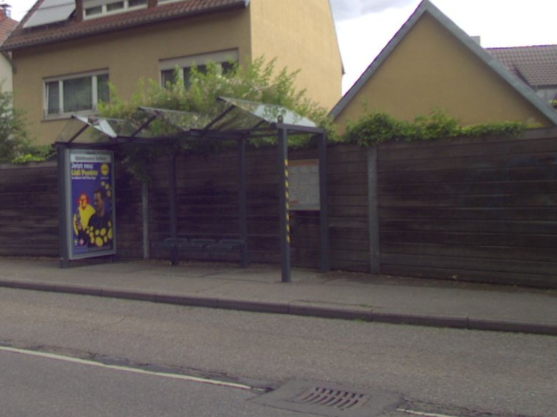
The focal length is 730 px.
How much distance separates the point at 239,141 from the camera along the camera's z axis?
13.1 metres

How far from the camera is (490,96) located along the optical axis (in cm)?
2024

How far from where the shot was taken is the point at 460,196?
11.0 m

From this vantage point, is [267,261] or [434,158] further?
[267,261]

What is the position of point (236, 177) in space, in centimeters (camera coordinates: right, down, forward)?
(-77, -54, 1344)

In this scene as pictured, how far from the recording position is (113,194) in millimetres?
14197

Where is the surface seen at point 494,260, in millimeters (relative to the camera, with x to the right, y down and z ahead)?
(2783, 669, 10771)

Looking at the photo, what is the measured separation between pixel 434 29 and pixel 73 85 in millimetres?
11951

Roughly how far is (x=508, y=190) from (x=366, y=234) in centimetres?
223

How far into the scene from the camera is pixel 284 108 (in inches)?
508

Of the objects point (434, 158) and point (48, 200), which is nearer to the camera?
point (434, 158)

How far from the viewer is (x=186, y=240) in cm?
1396

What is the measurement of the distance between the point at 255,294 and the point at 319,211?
9.01 ft

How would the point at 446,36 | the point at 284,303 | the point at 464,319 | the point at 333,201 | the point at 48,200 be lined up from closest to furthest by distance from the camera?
the point at 464,319, the point at 284,303, the point at 333,201, the point at 48,200, the point at 446,36

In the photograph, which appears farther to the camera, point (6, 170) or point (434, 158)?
point (6, 170)

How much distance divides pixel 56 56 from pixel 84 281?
589 inches

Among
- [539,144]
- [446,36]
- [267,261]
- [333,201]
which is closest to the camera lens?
[539,144]

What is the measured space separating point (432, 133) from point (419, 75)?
9.86 m

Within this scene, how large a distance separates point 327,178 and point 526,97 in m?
9.70

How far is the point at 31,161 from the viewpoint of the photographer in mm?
14961

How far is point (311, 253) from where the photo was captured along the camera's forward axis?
1263cm

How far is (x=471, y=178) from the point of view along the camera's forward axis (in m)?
10.9

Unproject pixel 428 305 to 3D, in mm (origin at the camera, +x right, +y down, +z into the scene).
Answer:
(1684, 1101, 9248)
